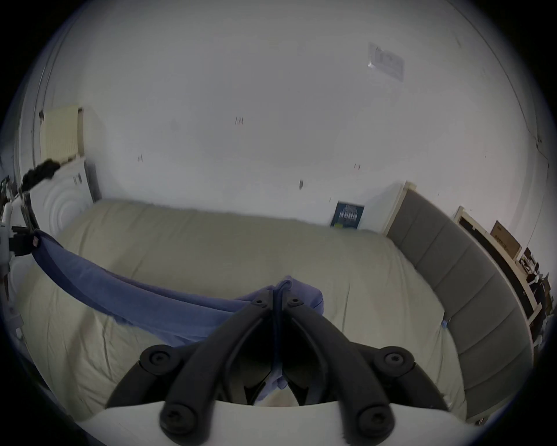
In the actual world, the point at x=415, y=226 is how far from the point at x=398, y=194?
about 25.1 centimeters
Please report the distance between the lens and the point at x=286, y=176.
about 79.0 centimeters
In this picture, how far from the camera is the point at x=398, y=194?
about 78.6 centimeters
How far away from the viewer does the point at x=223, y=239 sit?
about 63.1 centimeters
